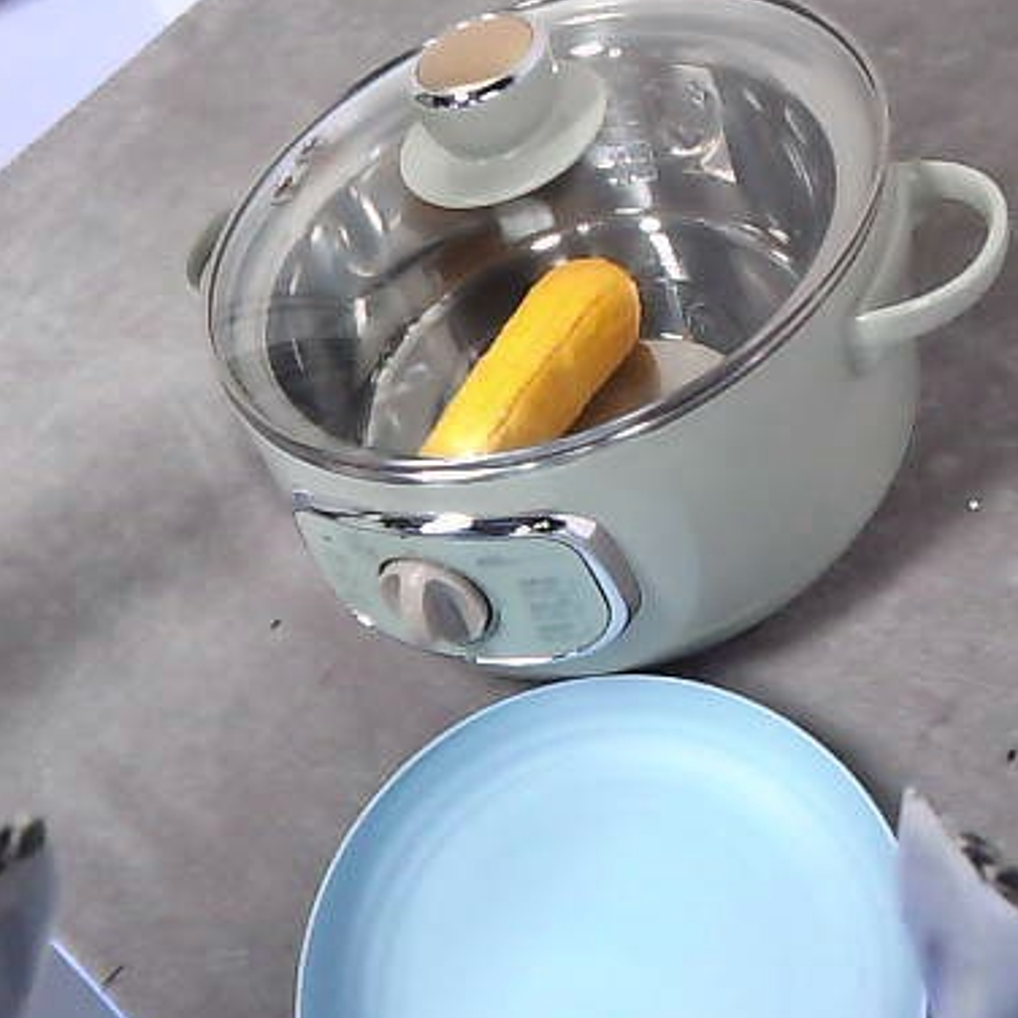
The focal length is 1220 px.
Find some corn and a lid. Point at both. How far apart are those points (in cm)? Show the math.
Corn: at (569, 328), depth ≈ 45.5 cm
Lid: at (686, 131), depth ≈ 47.5 cm
Difference across the image ≈ 9.3 cm
Depth difference = 47.5 - 45.5 = 2.0 cm
Straight-line distance = sqrt(difference across the image^2 + depth difference^2) = sqrt(9.3^2 + 2.0^2) = 9.5 cm
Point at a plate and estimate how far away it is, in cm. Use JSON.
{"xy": [607, 957], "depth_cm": 39.8}
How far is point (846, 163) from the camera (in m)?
0.387
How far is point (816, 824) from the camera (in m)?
0.398
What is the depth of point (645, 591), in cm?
39.6
